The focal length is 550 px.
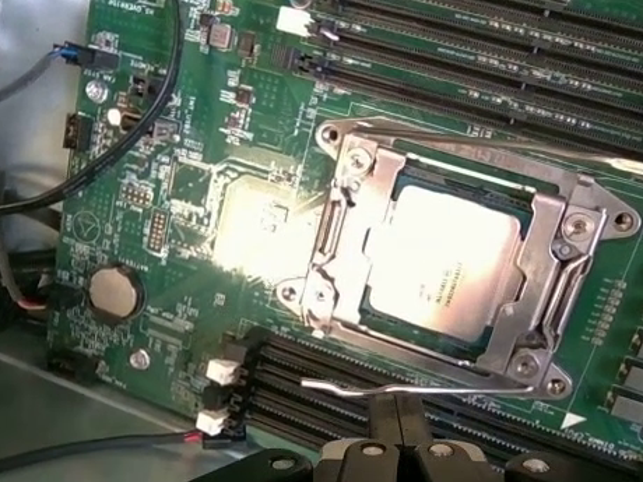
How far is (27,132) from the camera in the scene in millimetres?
231

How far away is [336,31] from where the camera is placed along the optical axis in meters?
0.172

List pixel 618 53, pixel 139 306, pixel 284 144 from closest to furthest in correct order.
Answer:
1. pixel 618 53
2. pixel 284 144
3. pixel 139 306

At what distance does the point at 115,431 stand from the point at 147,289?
53mm

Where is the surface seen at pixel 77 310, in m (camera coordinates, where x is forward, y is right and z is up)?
(0.223, -0.097, -0.028)

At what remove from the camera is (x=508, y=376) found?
0.171 metres

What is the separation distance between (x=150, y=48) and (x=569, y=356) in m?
0.174

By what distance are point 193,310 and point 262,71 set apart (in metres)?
0.089

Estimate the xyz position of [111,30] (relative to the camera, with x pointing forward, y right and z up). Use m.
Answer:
(0.198, -0.073, 0.074)

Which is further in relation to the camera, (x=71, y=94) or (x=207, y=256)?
(x=71, y=94)

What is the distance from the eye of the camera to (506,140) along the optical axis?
164 mm

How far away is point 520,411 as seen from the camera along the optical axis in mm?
177

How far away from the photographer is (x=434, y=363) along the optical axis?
0.181m

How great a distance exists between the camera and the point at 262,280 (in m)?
0.197

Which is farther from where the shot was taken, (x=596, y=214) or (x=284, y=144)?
(x=284, y=144)

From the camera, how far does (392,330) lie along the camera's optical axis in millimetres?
181

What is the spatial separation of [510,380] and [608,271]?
0.150 feet
